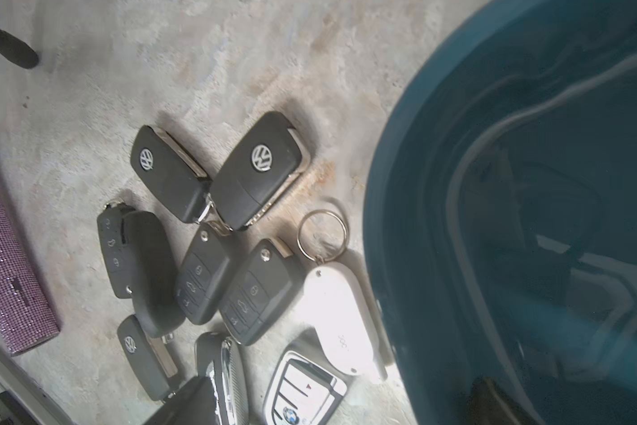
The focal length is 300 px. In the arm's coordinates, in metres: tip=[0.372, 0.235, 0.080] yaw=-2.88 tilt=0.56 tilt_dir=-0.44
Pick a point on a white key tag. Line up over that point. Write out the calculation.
White key tag: at (343, 322)
Going straight down, the gripper lands at: (398, 304)
Offset right in the picture ≈ -0.025 m
Offset up in the picture ≈ -0.010 m
Picture right, in the arm's axes = (cos(yaw), sin(yaw)) = (cos(-2.88), sin(-2.88)) = (-0.966, -0.259)
Picture up, in the arm's axes = (-sin(yaw), cos(yaw)) = (0.259, -0.966)
Move = offset right · picture right + offset up · picture up = -0.025 · (-0.966, -0.259) + (-0.010) · (0.259, -0.966) = (0.022, 0.016) m
New position = tip + move = (0.372, 0.235) + (0.022, 0.016) = (0.394, 0.251) m
Length of the move = √(0.022² + 0.016²) = 0.027 m
Lined up before the move (within 0.02 m)? 0.027 ≥ 0.02, so no
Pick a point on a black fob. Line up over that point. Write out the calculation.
Black fob: at (268, 158)
Going straight down, the gripper lands at: (398, 304)
Offset right in the picture ≈ -0.062 m
Offset up in the picture ≈ 0.068 m
Picture right, in the arm's axes = (cos(yaw), sin(yaw)) = (cos(-2.88), sin(-2.88)) = (-0.966, -0.259)
Picture up, in the arm's axes = (-sin(yaw), cos(yaw)) = (0.259, -0.966)
Move = offset right · picture right + offset up · picture up = -0.062 · (-0.966, -0.259) + 0.068 · (0.259, -0.966) = (0.078, -0.050) m
New position = tip + move = (0.372, 0.235) + (0.078, -0.050) = (0.450, 0.185) m
Length of the move = √(0.078² + (-0.050)²) = 0.093 m
Lined up before the move (within 0.02 m)? 0.093 ≥ 0.02, so no
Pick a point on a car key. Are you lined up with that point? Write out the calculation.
Car key: at (268, 280)
Going straight down, the gripper lands at: (398, 304)
Offset right in the picture ≈ -0.069 m
Offset up in the picture ≈ 0.007 m
Picture right, in the arm's axes = (cos(yaw), sin(yaw)) = (cos(-2.88), sin(-2.88)) = (-0.966, -0.259)
Picture up, in the arm's axes = (-sin(yaw), cos(yaw)) = (0.259, -0.966)
Move = offset right · picture right + offset up · picture up = -0.069 · (-0.966, -0.259) + 0.007 · (0.259, -0.966) = (0.068, 0.011) m
New position = tip + move = (0.372, 0.235) + (0.068, 0.011) = (0.440, 0.246) m
Length of the move = √(0.068² + 0.011²) = 0.069 m
Lined up (within 0.02 m)? 0.069 ≥ 0.02, so no
